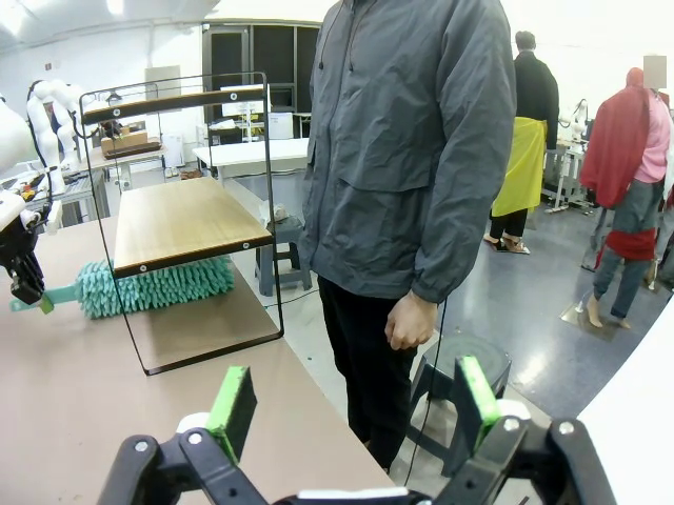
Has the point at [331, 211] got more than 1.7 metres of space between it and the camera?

no

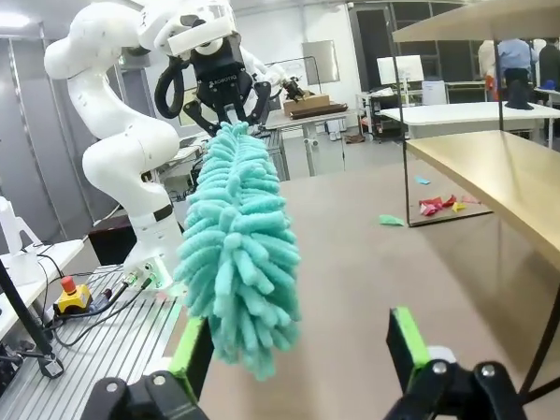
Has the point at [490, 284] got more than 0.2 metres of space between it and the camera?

yes

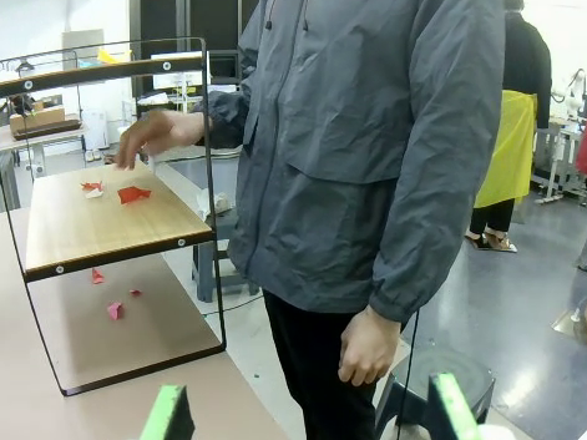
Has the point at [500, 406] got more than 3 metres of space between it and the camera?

no

